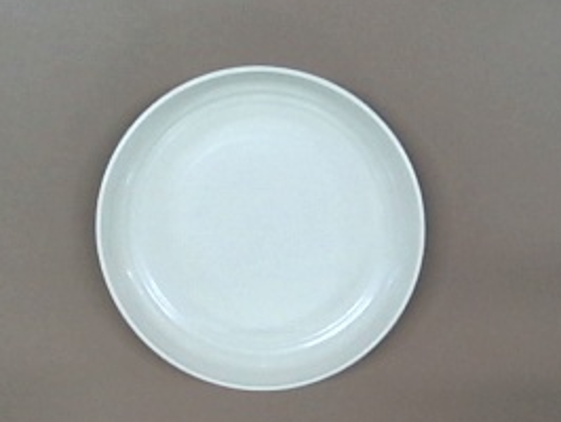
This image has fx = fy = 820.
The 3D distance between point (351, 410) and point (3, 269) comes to 10 inches.
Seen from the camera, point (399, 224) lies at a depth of 20 inches.
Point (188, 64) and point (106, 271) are 5 inches apart.
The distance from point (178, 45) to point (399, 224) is 7 inches.
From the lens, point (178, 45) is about 20 inches away.
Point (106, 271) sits 20 inches from the camera.
